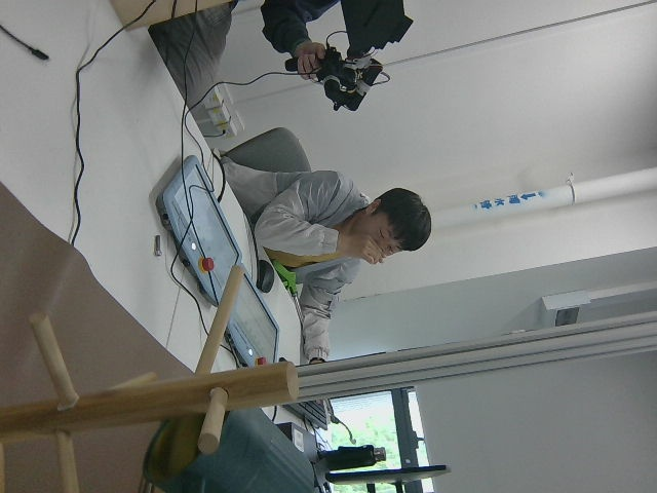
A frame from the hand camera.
Question: Give the depth of the point at x=8, y=289 relative to the camera. Tell me briefly.
Answer: The depth of the point at x=8, y=289 is 0.45 meters.

Question: Which would the camera see as farther away: the point at x=508, y=137 or the point at x=496, y=358? Answer in a sentence.
Answer: Checking the point at x=508, y=137 against the point at x=496, y=358, the farther from the camera turns out to be the point at x=508, y=137.

Question: Need depth of the point at x=468, y=87 from the camera. Answer in a sentence.
Answer: The range from the camera to the point at x=468, y=87 is 2.59 meters.

Question: Which is the closer of the two, the point at x=299, y=61 or the point at x=53, y=408? Answer in a sentence.
Answer: Out of the point at x=299, y=61 and the point at x=53, y=408, closest to the camera is the point at x=53, y=408.

Question: How far is the point at x=628, y=92 from me, looking through this camera? Answer in a sentence.
Answer: Measured from the camera, the point at x=628, y=92 is 2.61 meters away.

Question: what's the real distance the point at x=8, y=289 to the point at x=53, y=408
Answer in a sentence.
Answer: The point at x=53, y=408 lies at a distance from the point at x=8, y=289 of about 0.19 meters.

Question: If I drew a straight line from the point at x=508, y=137 to the point at x=628, y=92, how long would it be? Answer in a sentence.
Answer: A string stretched from the point at x=508, y=137 to the point at x=628, y=92 would measure 0.66 meters.

